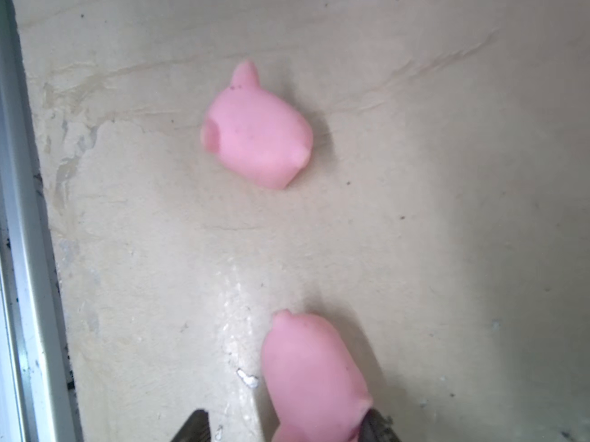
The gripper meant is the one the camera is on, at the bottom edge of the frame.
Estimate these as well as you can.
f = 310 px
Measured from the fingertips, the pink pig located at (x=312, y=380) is 17 millimetres away.
